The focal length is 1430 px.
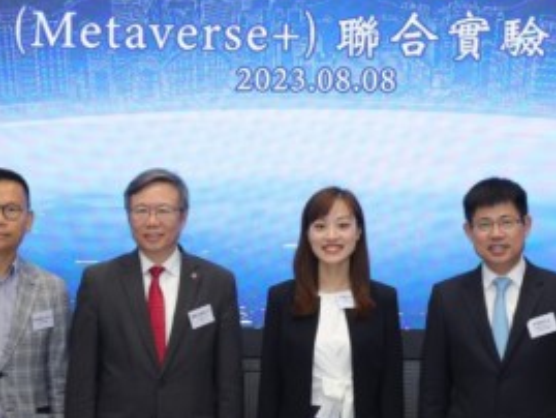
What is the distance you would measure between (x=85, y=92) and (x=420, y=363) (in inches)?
66.2

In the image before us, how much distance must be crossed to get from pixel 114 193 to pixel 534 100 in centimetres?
163

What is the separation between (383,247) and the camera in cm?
536

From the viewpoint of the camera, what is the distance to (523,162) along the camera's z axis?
5.36 m

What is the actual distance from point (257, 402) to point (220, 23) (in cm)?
150

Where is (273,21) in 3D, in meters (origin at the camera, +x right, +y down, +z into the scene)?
(-0.01, -0.71, 5.45)

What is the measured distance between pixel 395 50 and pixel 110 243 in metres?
1.30

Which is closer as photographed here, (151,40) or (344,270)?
(344,270)

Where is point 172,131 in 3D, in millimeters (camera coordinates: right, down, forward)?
(-401, -295, 5471)

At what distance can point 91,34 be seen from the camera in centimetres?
549

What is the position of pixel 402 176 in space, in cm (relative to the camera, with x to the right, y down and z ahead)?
(47, -12, 539)

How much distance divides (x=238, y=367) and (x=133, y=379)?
336 mm

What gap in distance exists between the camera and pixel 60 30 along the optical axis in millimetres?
5473

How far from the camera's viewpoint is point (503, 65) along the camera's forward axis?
5408 millimetres

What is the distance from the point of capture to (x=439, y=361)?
14.4ft

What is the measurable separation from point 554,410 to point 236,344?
1018 millimetres

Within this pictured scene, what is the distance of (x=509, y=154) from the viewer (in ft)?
17.6

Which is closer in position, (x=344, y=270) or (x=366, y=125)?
(x=344, y=270)

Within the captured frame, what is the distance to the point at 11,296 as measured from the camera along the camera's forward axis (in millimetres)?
4561

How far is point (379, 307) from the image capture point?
4440 mm
